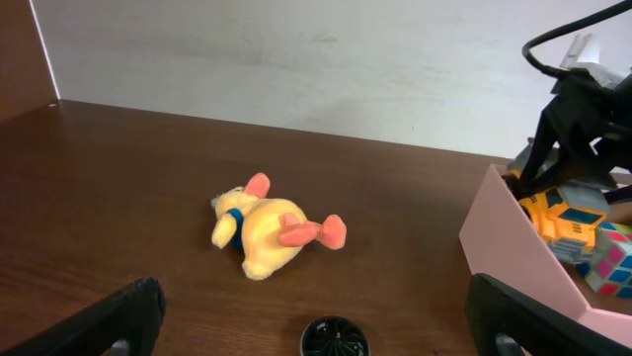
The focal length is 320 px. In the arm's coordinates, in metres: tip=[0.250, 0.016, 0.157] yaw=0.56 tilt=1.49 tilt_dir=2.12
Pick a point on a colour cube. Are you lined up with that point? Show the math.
Colour cube: pixel (606, 272)
Where the gripper would land, going straight down: below the image
Error right in the image ≈ 0.316 m
Error up in the image ≈ 0.165 m
Image right, in the arm's axes = (cos(yaw), sin(yaw)) = (cos(0.56), sin(0.56)) = (0.847, 0.531)
Image up, in the arm's axes = (-sin(yaw), cos(yaw)) = (-0.531, 0.847)
Move = error right · image right + error up · image up = 0.316 · (0.847, 0.531) + 0.165 · (-0.531, 0.847) = (0.180, 0.308) m
Target = tip + move = (0.250, 0.016) + (0.180, 0.308) = (0.430, 0.324) m
Length of the move = √(0.180² + 0.308²) = 0.357 m
Lined up (within 0.02 m)? 0.357 ≥ 0.02, so no
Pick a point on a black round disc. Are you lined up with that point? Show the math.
Black round disc: pixel (332, 335)
Where the gripper would land, going straight down: below the image
Error right in the image ≈ 0.031 m
Error up in the image ≈ 0.083 m
Image right, in the arm's axes = (cos(yaw), sin(yaw)) = (cos(0.56), sin(0.56)) = (0.847, 0.531)
Image up, in the arm's axes = (-sin(yaw), cos(yaw)) = (-0.531, 0.847)
Move = error right · image right + error up · image up = 0.031 · (0.847, 0.531) + 0.083 · (-0.531, 0.847) = (-0.018, 0.087) m
Target = tip + move = (0.250, 0.016) + (-0.018, 0.087) = (0.232, 0.103) m
Length of the move = √((-0.018)² + 0.087²) = 0.089 m
Lined up (within 0.02 m)? 0.089 ≥ 0.02, so no
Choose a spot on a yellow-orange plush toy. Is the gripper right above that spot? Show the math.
Yellow-orange plush toy: pixel (264, 225)
Where the gripper would land, going straight down: below the image
Error right in the image ≈ -0.033 m
Error up in the image ≈ 0.169 m
Image right, in the arm's axes = (cos(yaw), sin(yaw)) = (cos(0.56), sin(0.56)) = (0.847, 0.531)
Image up, in the arm's axes = (-sin(yaw), cos(yaw)) = (-0.531, 0.847)
Move = error right · image right + error up · image up = -0.033 · (0.847, 0.531) + 0.169 · (-0.531, 0.847) = (-0.118, 0.126) m
Target = tip + move = (0.250, 0.016) + (-0.118, 0.126) = (0.132, 0.142) m
Length of the move = √((-0.118)² + 0.126²) = 0.173 m
Lined up (within 0.02 m)? 0.173 ≥ 0.02, so no
